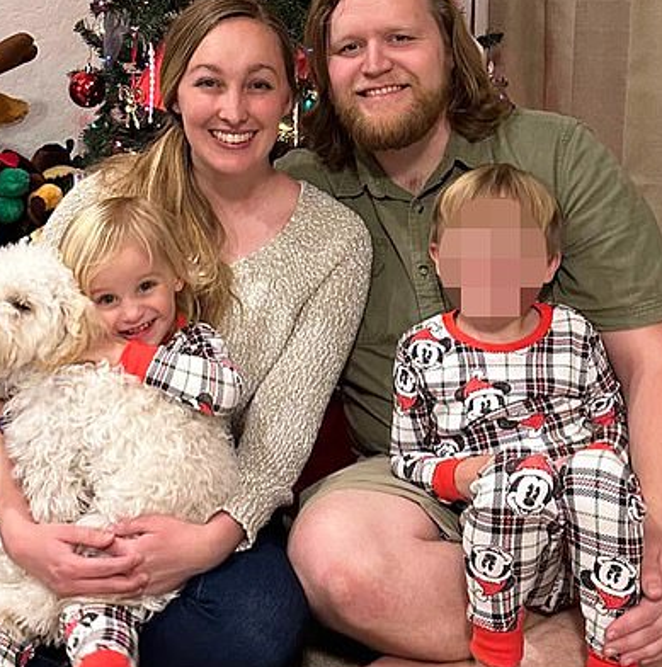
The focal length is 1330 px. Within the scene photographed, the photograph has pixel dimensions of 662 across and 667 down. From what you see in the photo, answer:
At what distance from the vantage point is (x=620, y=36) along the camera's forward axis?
9.59ft

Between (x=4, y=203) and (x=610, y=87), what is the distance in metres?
1.34

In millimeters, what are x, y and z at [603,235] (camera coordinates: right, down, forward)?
(367, -132, 1808)

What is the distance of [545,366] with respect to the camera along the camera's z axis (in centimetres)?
168

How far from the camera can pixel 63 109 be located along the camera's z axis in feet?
9.85

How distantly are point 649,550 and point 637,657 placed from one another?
0.13 metres

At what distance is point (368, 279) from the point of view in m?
1.83

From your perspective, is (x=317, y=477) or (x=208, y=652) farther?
(x=317, y=477)

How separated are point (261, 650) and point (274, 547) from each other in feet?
0.52

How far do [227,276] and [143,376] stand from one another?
220 mm

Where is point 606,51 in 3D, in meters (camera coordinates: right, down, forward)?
(0.61, -0.62, 2.95)

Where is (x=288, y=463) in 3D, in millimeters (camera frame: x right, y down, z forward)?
(-55, 169, 1719)

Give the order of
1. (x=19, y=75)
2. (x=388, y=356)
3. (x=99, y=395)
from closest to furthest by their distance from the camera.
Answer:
1. (x=99, y=395)
2. (x=388, y=356)
3. (x=19, y=75)

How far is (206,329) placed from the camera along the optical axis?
5.51 feet

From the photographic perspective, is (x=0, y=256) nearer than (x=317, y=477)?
Yes

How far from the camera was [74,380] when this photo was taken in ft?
5.21

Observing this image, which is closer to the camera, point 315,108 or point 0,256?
point 0,256

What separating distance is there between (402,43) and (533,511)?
2.23 ft

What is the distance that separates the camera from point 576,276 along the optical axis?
1815 mm

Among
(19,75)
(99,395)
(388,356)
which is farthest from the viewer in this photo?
(19,75)

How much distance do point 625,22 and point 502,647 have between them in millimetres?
1731

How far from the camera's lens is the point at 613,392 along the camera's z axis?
1.75m

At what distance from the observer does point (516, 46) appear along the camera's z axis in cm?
325
